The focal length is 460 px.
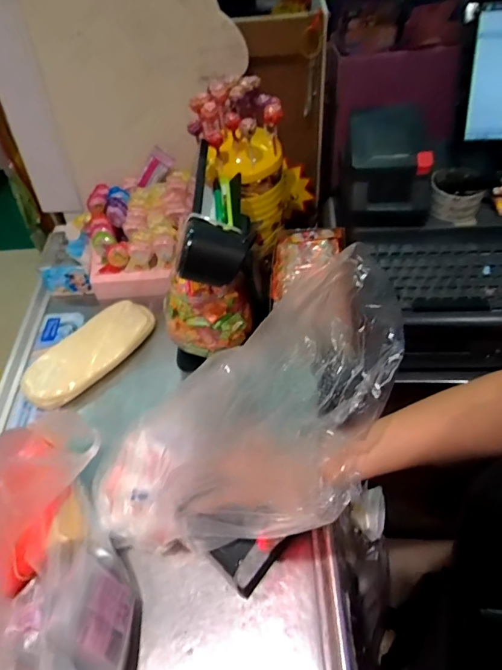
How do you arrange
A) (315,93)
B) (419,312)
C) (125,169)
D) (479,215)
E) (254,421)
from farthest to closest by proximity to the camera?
(125,169) > (315,93) > (479,215) > (419,312) > (254,421)

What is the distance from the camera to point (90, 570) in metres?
0.517

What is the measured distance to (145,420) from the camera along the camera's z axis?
2.091 feet

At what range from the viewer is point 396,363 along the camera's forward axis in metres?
0.399

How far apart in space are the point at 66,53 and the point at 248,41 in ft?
0.994

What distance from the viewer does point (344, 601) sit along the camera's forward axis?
1.773 ft

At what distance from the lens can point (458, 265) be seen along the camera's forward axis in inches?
26.84

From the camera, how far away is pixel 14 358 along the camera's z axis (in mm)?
809

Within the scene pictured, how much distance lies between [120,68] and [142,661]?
874 mm

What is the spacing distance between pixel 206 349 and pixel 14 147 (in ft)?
1.728

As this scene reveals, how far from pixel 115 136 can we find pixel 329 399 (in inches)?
27.18

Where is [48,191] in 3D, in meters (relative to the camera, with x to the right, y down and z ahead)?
(-0.398, -0.283, 0.910)

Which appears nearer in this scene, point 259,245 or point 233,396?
point 233,396

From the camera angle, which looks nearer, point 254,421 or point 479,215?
point 254,421

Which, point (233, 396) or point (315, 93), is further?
point (315, 93)

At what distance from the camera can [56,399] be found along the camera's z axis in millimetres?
737

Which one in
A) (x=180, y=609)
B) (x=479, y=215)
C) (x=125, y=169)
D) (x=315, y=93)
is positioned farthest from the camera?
(x=125, y=169)

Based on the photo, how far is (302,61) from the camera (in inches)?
30.37

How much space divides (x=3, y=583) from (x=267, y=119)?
0.694 m

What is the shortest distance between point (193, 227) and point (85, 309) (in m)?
0.421

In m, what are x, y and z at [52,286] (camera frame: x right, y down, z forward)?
(-0.380, -0.093, 0.887)

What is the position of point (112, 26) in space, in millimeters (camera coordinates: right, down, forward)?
(-223, -495, 744)

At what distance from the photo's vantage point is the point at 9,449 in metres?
0.462
